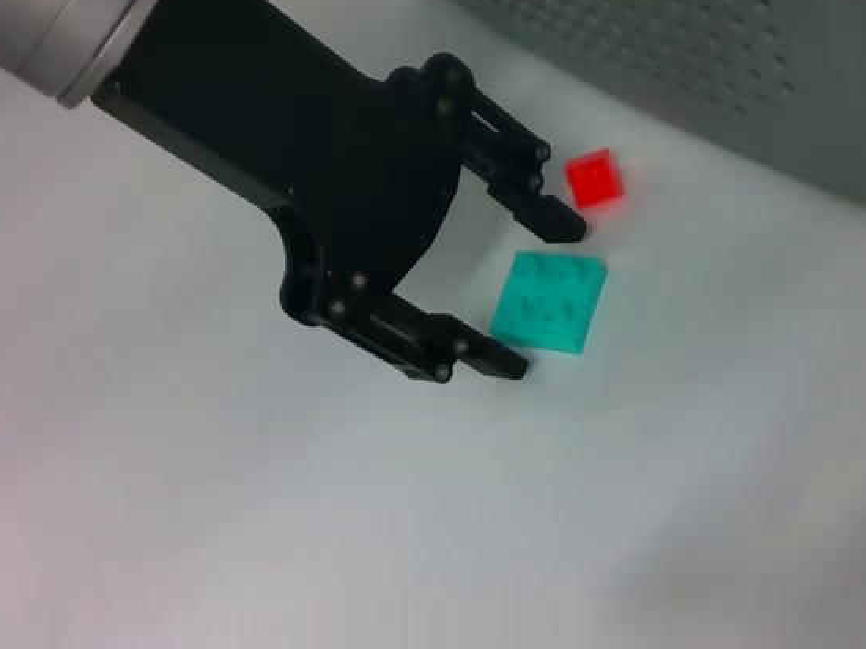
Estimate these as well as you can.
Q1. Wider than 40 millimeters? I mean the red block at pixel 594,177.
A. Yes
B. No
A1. B

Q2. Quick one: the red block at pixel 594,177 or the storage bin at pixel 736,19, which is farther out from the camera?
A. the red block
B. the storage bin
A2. A

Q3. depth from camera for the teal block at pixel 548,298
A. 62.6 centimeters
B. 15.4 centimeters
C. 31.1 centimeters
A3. C

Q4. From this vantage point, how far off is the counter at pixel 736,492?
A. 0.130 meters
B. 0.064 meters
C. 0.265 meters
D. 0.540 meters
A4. C

